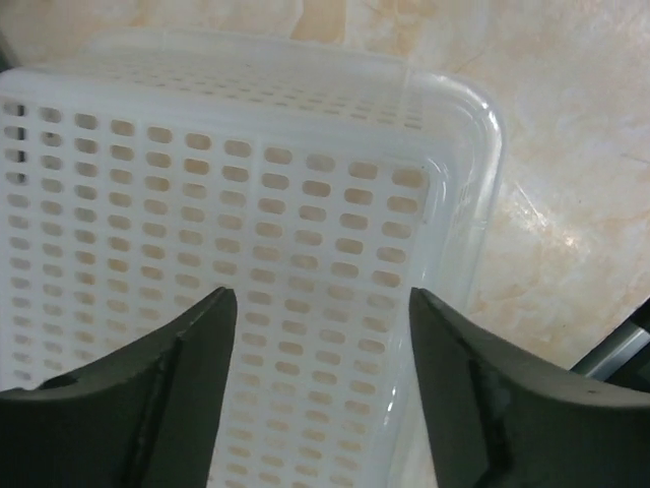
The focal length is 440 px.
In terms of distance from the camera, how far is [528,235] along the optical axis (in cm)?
24.9

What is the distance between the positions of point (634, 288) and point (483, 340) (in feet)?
0.647

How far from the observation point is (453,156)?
0.151m

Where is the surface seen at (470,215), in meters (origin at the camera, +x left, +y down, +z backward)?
(-0.083, -0.017, -0.251)

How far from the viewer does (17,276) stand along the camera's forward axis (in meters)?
0.194

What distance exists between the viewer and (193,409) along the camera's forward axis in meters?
0.116

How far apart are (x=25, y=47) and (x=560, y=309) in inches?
14.42

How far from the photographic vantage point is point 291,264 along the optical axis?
0.560 ft

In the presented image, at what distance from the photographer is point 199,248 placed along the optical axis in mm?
176

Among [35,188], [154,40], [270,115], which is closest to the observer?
[270,115]

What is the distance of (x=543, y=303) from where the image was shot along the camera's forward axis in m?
0.257

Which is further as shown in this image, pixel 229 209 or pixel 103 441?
pixel 229 209

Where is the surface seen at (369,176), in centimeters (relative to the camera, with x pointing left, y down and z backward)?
(-1.6, -2.4, -15.7)

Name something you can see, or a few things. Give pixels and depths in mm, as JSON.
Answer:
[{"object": "white basket", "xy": [218, 234], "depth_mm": 173}]

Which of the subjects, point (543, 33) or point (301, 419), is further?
point (543, 33)

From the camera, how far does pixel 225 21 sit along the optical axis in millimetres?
250

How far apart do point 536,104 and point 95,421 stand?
0.244 metres

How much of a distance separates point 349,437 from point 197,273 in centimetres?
9.3
